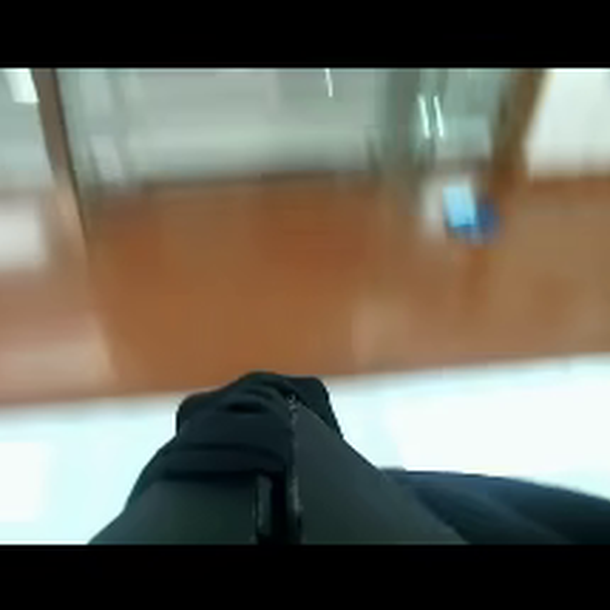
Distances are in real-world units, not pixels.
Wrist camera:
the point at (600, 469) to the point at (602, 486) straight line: 26 mm.
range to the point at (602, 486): 820 mm.
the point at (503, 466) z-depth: 837 mm.
